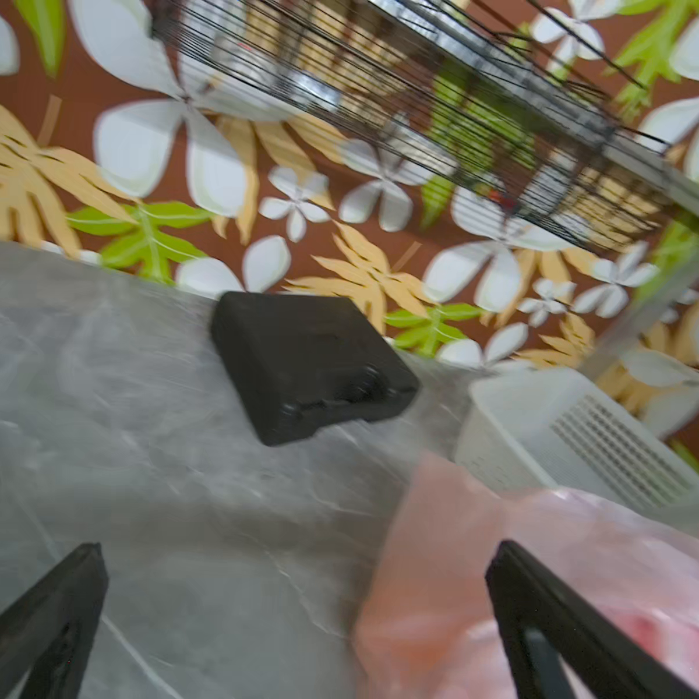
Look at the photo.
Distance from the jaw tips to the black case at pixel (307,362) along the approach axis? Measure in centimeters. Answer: Around 32.2 cm to go.
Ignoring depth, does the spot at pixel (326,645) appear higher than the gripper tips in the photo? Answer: No.
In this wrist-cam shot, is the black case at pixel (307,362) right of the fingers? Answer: Yes
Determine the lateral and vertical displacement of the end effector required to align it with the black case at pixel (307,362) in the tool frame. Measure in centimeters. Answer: It's 1.4 cm right and 12.6 cm down in the gripper's frame.
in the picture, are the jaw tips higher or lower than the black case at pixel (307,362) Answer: The jaw tips are lower in the picture.
